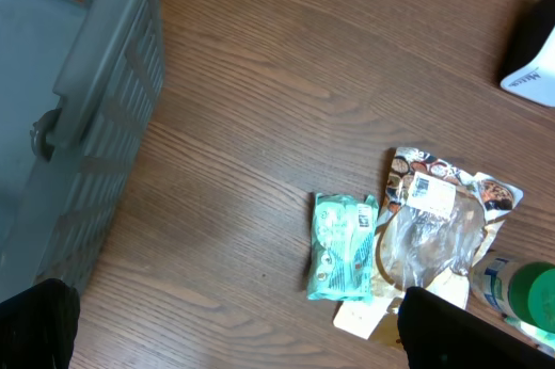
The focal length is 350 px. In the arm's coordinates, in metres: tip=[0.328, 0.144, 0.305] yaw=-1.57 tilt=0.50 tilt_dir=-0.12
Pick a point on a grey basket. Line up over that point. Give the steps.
Grey basket: pixel (0, 145)
Going straight down, the gripper lands at: (216, 217)
Error right in the image ≈ -0.237 m
Error up in the image ≈ 0.077 m
Image right, in the arm's axes = (cos(yaw), sin(yaw)) = (cos(-1.57), sin(-1.57)) = (0.001, -1.000)
Image up, in the arm's axes = (-sin(yaw), cos(yaw)) = (1.000, 0.001)
Move = error right × image right + error up × image up = -0.237 × (0.001, -1.000) + 0.077 × (1.000, 0.001) = (0.077, 0.237) m
New position = tip + move = (0.328, 0.144) + (0.077, 0.237) = (0.405, 0.381) m
Distance to move = √(0.077² + 0.237²) = 0.249 m
Lined up before moving (within 0.02 m)? 0.249 ≥ 0.02, so no
